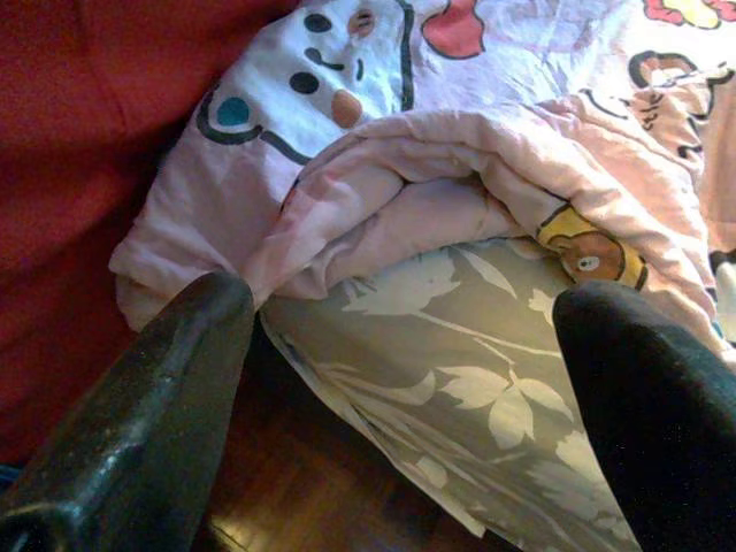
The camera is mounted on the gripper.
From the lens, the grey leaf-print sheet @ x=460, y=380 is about 12.8 inches away.
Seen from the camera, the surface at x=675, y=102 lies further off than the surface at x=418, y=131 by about 3.0 inches.
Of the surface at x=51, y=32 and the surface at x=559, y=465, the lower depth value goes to the surface at x=51, y=32.
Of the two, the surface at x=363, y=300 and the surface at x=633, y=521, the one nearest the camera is the surface at x=633, y=521.
